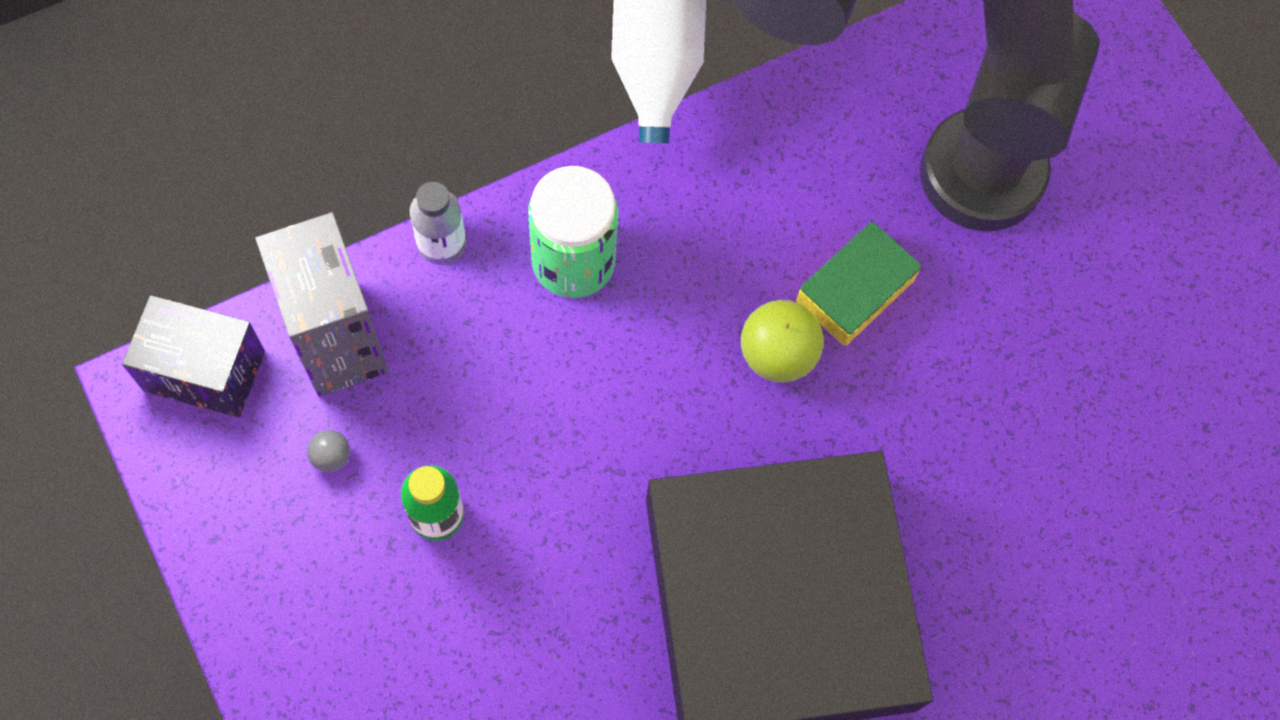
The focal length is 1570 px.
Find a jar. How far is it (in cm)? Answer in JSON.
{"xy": [573, 231], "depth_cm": 141.1}
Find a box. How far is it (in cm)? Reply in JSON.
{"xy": [194, 356], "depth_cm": 141.6}
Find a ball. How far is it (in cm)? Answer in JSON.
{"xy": [328, 451], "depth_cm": 143.1}
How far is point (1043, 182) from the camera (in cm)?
155.8
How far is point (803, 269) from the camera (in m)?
1.554
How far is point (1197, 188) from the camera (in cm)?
160.1
